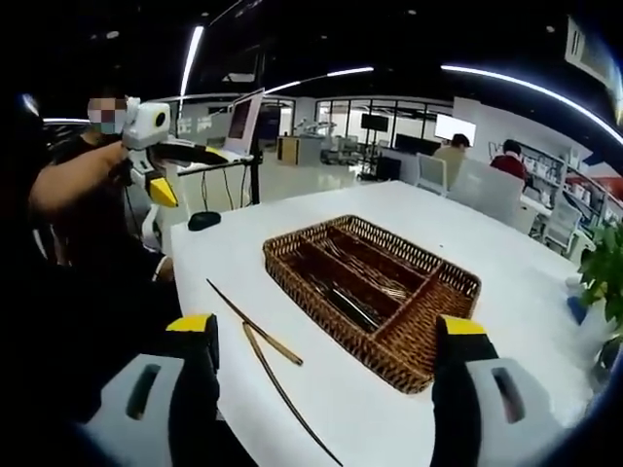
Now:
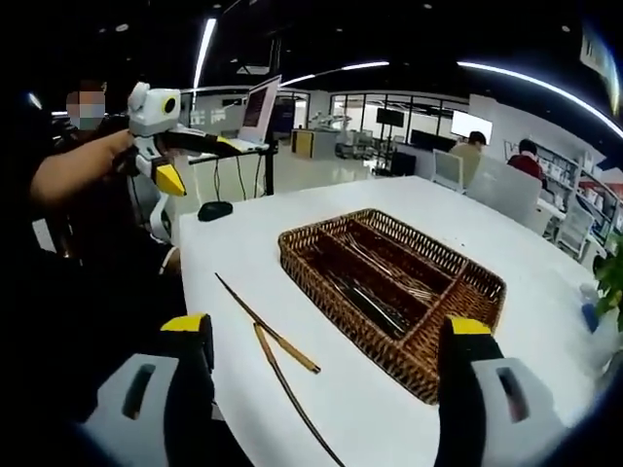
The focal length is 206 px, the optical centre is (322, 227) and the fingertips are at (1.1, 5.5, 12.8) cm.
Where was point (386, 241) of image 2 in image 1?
[364, 245]
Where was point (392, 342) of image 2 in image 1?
[365, 335]
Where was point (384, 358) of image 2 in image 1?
[361, 350]
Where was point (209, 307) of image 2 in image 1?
[203, 309]
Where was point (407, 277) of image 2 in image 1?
[383, 278]
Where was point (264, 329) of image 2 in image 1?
[251, 327]
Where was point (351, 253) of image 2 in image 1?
[330, 257]
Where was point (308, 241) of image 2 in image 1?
[290, 247]
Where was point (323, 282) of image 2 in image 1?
[303, 284]
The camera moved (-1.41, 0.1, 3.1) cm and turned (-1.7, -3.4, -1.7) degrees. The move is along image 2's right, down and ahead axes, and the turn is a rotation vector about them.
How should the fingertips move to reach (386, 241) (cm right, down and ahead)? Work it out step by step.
Match in image 1: (364, 245)
Lens distortion: too large to triangulate
Estimated depth ≈ 36.8 cm
Right of the camera ≈ 12.0 cm
Down from the camera ≈ 2.6 cm
Offset = (right, down, depth) - fingertips = (12.0, 2.6, 36.8) - (1.1, 5.5, 12.8) = (10.9, -2.9, 24.0) cm
Between the fingers? no
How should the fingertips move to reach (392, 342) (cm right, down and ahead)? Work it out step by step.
Match in image 1: (365, 335)
Lens distortion: too large to triangulate
Estimated depth ≈ 17.7 cm
Right of the camera ≈ 7.2 cm
Down from the camera ≈ 11.8 cm
Offset = (right, down, depth) - fingertips = (7.2, 11.8, 17.7) - (1.1, 5.5, 12.8) = (6.1, 6.3, 4.9) cm
Between the fingers? no
